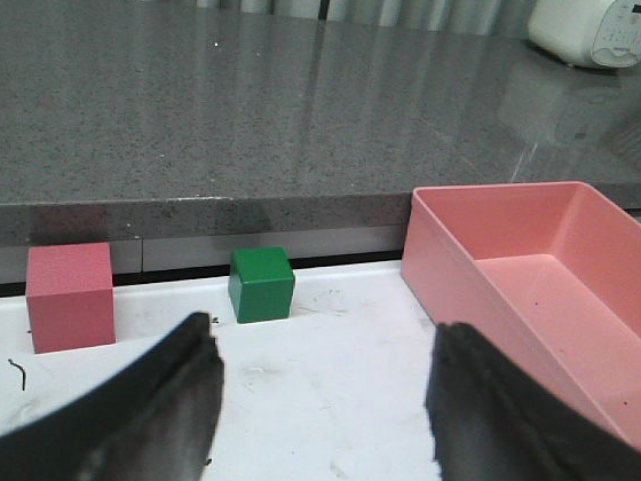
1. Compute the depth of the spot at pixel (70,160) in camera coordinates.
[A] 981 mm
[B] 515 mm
B
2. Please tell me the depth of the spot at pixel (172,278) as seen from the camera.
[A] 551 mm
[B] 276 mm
A
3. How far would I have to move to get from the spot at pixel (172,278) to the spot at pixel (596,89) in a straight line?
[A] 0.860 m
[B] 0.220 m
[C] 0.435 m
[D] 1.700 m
A
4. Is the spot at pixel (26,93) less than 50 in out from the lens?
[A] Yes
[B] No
A
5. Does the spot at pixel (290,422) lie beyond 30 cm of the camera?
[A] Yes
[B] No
A
